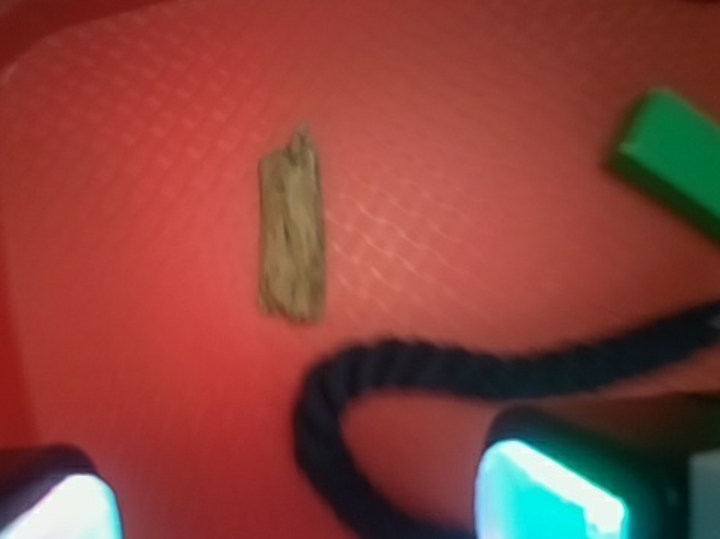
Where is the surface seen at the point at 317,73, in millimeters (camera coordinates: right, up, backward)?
(-15, 71, -181)

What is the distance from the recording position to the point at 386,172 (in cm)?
17.8

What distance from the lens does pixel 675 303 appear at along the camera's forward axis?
0.18m

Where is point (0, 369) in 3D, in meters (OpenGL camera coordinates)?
(-0.121, -0.033, -0.151)

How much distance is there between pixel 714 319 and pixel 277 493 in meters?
0.16

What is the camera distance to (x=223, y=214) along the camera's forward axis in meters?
0.17

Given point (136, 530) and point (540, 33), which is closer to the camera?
point (136, 530)

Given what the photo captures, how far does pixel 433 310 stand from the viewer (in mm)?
173

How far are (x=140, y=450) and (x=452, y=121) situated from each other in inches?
6.25

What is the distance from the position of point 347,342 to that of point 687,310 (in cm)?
11.5

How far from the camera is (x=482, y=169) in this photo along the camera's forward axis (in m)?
0.18

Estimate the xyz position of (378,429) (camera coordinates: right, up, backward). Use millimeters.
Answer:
(7, -54, -166)

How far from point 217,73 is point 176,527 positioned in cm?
16.1

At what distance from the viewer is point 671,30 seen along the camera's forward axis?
19.5cm

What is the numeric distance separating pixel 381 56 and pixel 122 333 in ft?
0.44

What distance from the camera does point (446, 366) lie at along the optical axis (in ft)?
0.53

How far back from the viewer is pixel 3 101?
6.73 inches

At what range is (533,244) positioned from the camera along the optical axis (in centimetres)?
17.8

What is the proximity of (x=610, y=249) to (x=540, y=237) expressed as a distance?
26 millimetres
